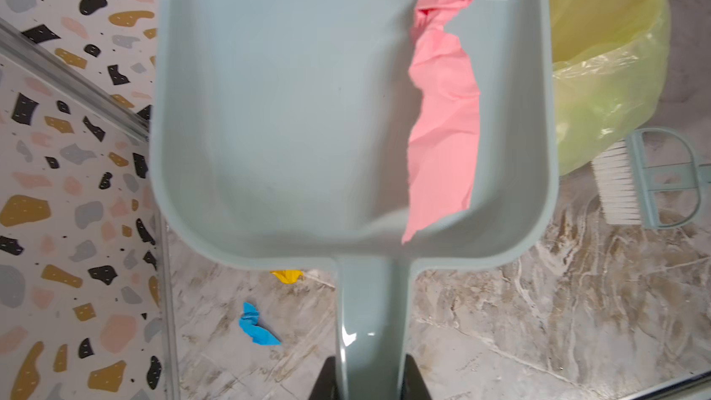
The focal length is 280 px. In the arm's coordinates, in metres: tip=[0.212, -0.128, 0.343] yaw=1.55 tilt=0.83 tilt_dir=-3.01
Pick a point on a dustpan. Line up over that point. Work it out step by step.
Dustpan: pixel (288, 101)
Going straight down, the gripper lands at: (363, 378)
Error right in the image ≈ -0.022 m
Error up in the image ≈ 0.086 m
Image right, in the arm's axes = (cos(yaw), sin(yaw)) = (cos(1.55), sin(1.55)) = (0.021, 1.000)
Image up, in the arm's axes = (-sin(yaw), cos(yaw)) = (-1.000, 0.021)
Move = error right × image right + error up × image up = -0.022 × (0.021, 1.000) + 0.086 × (-1.000, 0.021) = (-0.086, -0.020) m
Goal = tip + move = (0.212, -0.128) + (-0.086, -0.020) = (0.126, -0.148) m
Distance to move = √((-0.086)² + (-0.020)²) = 0.088 m
Lined up before the move (within 0.02 m)? 0.088 ≥ 0.02, so no
